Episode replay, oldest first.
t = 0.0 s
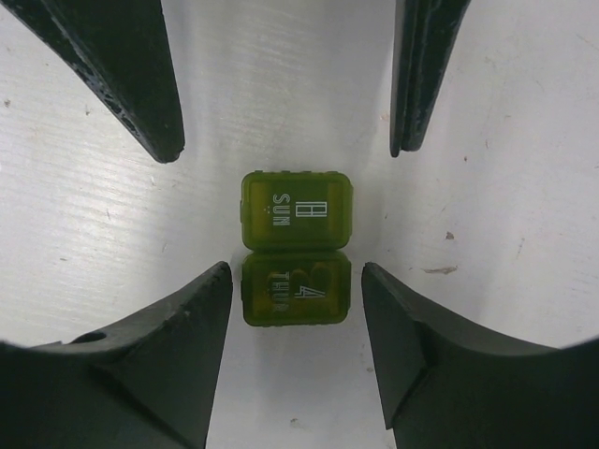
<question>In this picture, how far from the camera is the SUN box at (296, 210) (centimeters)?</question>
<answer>approximately 13.4 cm</answer>
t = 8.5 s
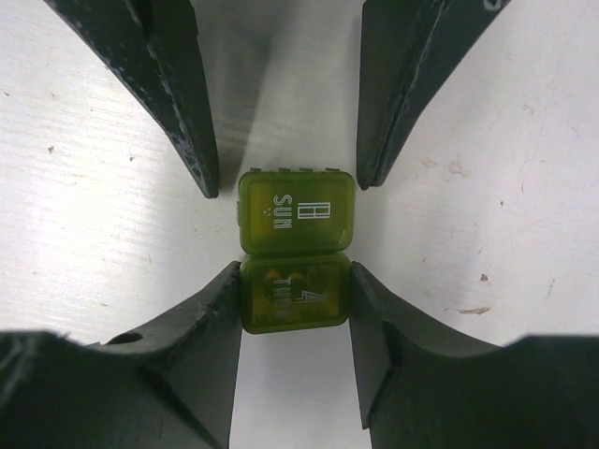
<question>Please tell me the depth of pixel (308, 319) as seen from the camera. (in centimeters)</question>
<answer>approximately 13.3 cm</answer>
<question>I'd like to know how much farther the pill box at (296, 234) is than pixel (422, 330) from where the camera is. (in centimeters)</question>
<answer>approximately 4.6 cm</answer>
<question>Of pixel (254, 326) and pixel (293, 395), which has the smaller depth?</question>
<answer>pixel (254, 326)</answer>
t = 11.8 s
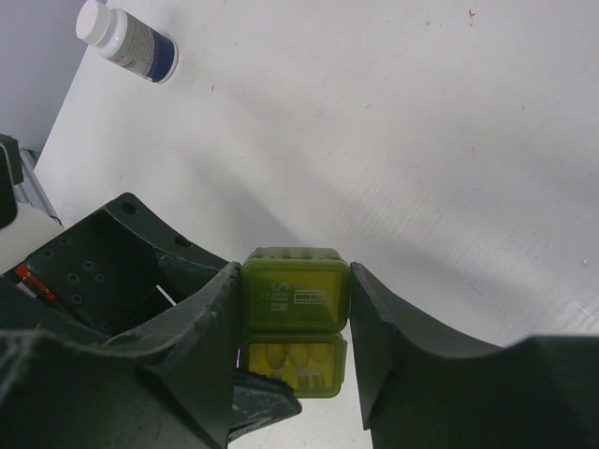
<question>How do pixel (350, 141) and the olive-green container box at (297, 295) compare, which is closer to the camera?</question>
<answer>the olive-green container box at (297, 295)</answer>
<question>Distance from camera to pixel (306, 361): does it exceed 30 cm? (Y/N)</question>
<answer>N</answer>
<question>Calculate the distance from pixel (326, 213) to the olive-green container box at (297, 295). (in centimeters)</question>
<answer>approximately 14.9 cm</answer>
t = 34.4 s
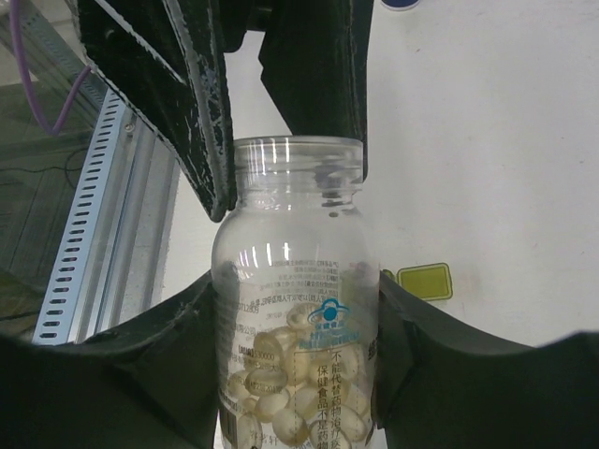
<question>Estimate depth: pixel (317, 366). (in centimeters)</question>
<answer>approximately 9.1 cm</answer>
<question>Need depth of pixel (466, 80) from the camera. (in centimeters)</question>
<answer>approximately 39.3 cm</answer>
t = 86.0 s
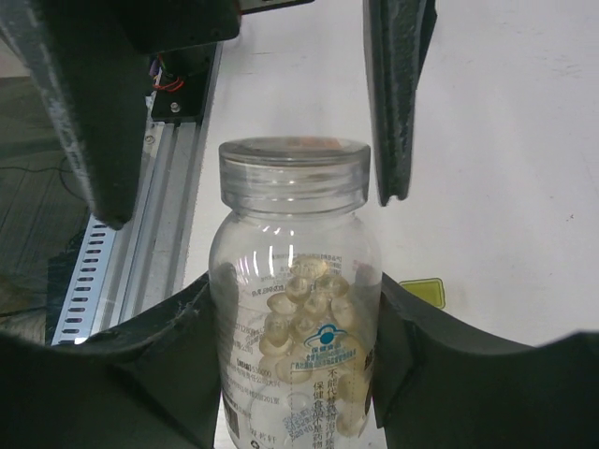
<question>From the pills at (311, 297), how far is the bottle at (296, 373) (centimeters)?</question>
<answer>approximately 2.1 cm</answer>
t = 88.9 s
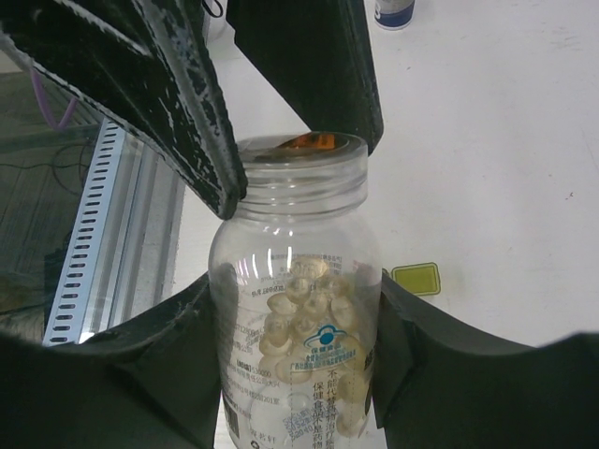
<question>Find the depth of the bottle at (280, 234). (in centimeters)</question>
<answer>approximately 8.9 cm</answer>
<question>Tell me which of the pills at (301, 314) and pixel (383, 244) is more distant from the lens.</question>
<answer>pixel (383, 244)</answer>
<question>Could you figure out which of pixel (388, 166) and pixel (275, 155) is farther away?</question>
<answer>pixel (388, 166)</answer>
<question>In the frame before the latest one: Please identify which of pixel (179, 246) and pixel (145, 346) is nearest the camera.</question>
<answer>pixel (145, 346)</answer>
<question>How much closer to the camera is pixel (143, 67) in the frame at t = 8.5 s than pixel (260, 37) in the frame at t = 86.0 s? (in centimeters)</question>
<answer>46.1 cm</answer>
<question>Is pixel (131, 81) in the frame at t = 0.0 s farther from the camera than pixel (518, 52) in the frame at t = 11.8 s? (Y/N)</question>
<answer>N</answer>
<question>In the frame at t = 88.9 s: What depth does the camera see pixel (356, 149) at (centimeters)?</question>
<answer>approximately 8.7 cm</answer>
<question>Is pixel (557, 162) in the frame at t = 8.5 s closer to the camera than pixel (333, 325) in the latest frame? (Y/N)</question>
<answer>N</answer>
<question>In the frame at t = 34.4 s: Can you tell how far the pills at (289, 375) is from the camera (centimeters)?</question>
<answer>approximately 9.1 cm</answer>
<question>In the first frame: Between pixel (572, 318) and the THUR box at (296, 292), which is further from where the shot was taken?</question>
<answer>pixel (572, 318)</answer>
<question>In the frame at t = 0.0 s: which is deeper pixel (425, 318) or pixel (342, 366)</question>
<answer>pixel (342, 366)</answer>
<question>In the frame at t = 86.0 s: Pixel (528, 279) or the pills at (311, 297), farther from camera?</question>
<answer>pixel (528, 279)</answer>
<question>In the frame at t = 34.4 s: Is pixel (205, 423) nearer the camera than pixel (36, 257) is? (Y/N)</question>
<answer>Y</answer>
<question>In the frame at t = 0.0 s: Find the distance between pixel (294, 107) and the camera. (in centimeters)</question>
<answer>approximately 15.2 cm</answer>
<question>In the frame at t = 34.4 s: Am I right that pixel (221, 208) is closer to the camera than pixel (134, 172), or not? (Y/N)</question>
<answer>Y</answer>
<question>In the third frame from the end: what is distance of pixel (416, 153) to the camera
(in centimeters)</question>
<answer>approximately 36.4 cm</answer>
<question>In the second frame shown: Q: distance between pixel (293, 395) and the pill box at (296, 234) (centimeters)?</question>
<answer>approximately 8.3 cm</answer>
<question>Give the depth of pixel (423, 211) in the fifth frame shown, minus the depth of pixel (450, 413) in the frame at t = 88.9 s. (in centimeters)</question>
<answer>33.3 cm</answer>
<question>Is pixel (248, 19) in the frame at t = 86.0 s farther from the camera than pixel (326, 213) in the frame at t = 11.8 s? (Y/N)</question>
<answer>Y</answer>
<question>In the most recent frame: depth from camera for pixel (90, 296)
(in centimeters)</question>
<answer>approximately 37.4 cm</answer>
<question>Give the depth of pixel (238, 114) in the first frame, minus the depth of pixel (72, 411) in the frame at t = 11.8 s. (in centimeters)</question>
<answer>10.9 cm</answer>
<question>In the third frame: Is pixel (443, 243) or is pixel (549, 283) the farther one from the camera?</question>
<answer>pixel (443, 243)</answer>
